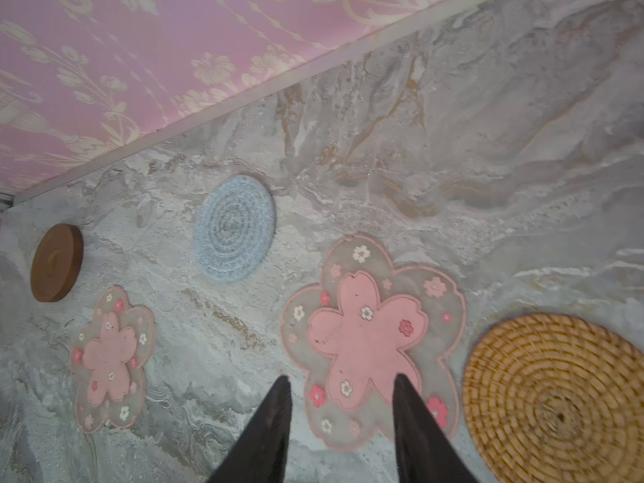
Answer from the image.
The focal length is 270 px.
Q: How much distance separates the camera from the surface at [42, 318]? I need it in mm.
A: 432 millimeters
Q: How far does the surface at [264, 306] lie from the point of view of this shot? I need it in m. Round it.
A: 0.26 meters
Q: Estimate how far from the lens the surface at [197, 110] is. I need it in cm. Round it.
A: 38 centimeters
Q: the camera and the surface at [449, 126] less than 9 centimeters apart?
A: no
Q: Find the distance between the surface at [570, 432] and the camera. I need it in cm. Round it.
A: 15 centimeters
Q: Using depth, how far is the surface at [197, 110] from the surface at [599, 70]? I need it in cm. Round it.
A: 42 centimeters
